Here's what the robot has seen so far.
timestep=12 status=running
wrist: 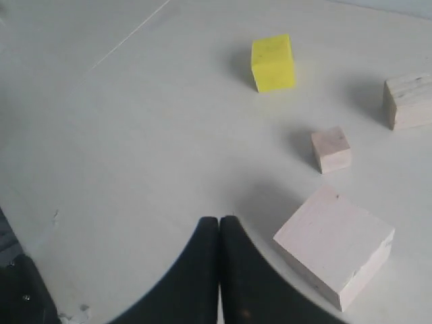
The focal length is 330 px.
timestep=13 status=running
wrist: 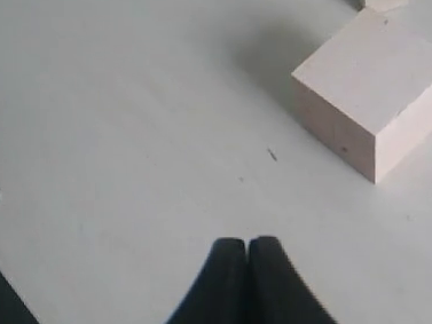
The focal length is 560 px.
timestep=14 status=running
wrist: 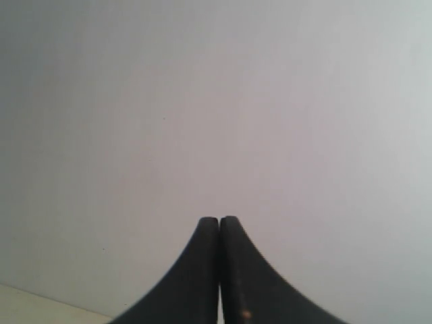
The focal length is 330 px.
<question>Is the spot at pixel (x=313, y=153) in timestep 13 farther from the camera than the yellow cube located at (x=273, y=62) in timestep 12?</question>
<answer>No</answer>
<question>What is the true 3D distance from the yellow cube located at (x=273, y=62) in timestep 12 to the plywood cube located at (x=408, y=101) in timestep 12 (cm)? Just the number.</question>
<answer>19.8</answer>
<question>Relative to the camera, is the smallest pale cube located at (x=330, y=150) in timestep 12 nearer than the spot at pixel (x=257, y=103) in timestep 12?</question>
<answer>Yes</answer>
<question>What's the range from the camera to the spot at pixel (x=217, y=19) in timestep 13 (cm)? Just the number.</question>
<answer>53.9</answer>
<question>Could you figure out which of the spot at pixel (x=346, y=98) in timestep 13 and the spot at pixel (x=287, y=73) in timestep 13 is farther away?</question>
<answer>spot at pixel (x=287, y=73) in timestep 13</answer>
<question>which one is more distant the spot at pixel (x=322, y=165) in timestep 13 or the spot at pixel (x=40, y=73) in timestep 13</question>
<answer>spot at pixel (x=40, y=73) in timestep 13</answer>
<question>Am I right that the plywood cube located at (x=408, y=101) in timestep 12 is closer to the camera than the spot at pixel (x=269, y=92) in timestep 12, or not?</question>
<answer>Yes</answer>
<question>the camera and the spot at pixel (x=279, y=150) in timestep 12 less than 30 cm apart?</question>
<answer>No</answer>
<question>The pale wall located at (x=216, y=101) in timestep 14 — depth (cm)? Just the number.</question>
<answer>76.1</answer>
